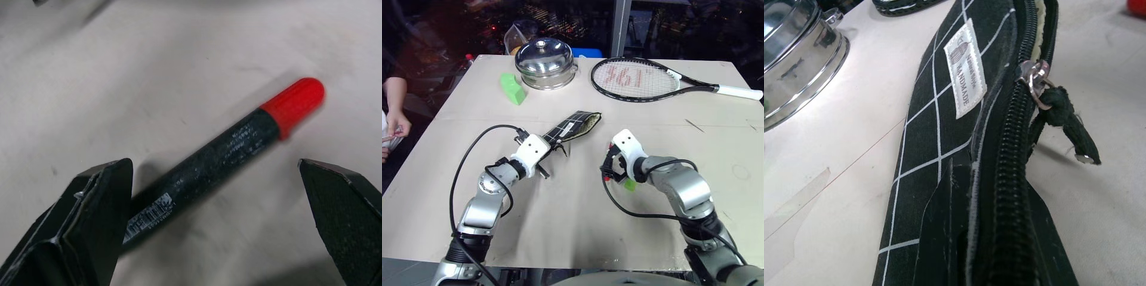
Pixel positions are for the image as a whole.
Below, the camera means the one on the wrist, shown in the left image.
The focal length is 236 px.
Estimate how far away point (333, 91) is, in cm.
11.2
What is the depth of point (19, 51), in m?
0.142
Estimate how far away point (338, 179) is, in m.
0.074
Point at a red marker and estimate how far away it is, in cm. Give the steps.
Location: (227, 153)
Edges: (207, 144), (229, 176)
Size in pixels = √((229 − 207)² + (176 − 144)²) = 39 px
Actual size ≈ 1.7 cm
Depth = focal length × actual size / size in pixels = 236 × 1.7 / 39 = 10.3 cm
